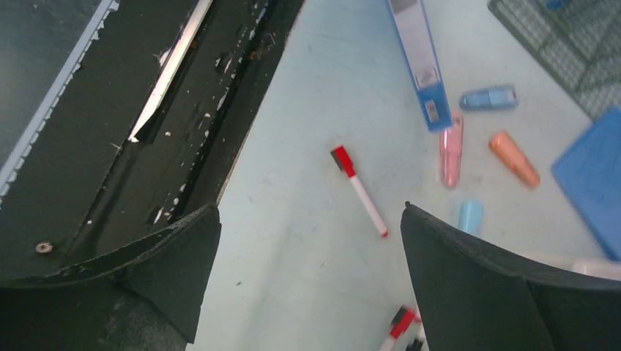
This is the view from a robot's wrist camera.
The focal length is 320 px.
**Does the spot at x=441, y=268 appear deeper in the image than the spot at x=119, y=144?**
no

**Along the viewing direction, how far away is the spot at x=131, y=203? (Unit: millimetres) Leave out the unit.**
268

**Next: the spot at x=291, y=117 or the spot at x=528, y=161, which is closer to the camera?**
spot at x=291, y=117

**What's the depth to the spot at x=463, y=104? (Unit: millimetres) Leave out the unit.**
374

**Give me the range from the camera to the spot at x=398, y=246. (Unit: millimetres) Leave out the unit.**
337

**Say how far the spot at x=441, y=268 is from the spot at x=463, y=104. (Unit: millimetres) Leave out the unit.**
325

